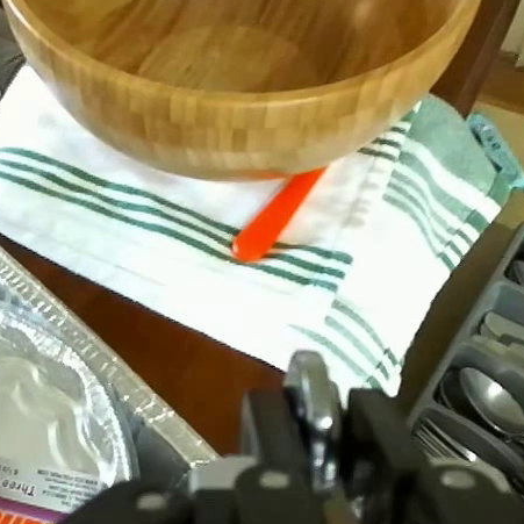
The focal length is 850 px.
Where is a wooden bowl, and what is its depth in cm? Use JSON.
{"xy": [235, 50], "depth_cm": 59.9}
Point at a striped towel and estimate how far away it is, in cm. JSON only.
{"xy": [136, 224], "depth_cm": 53.6}
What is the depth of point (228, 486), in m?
0.136
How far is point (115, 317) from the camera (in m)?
0.520
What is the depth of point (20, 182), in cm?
55.6
